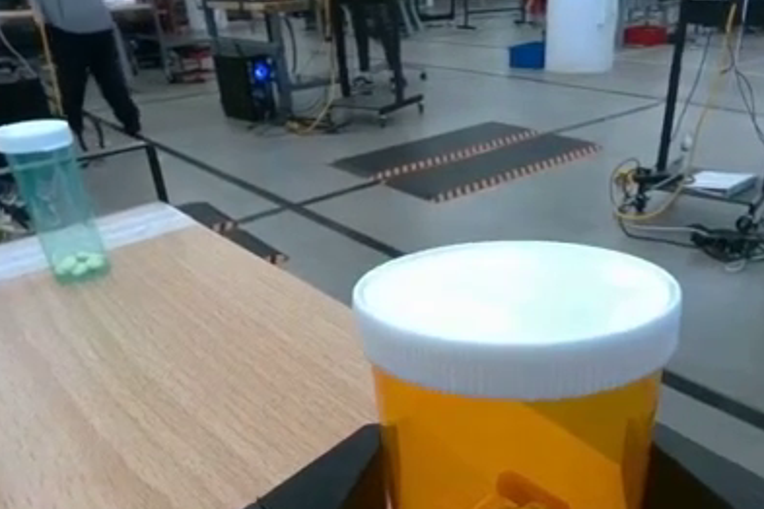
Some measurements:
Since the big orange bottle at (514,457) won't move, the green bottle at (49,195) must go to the right in the image to meet it.
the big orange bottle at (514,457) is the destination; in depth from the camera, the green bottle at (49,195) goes closer
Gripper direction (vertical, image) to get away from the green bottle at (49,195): down.
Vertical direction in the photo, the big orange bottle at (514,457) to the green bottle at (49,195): up.
